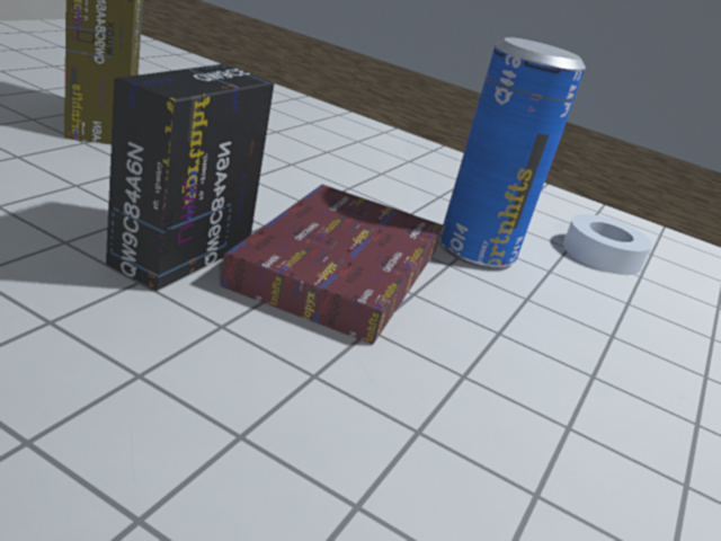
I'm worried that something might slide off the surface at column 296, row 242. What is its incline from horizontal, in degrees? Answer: 0
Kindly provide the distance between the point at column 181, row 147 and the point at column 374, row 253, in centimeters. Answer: 12.1
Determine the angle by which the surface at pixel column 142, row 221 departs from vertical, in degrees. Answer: 0
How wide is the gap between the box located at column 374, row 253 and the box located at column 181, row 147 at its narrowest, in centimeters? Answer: 1.0
